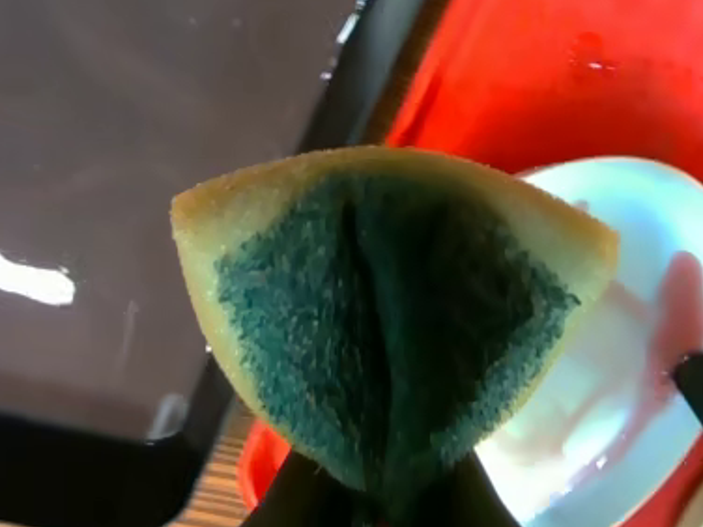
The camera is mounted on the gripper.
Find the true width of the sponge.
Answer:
Probably around 5 centimetres.
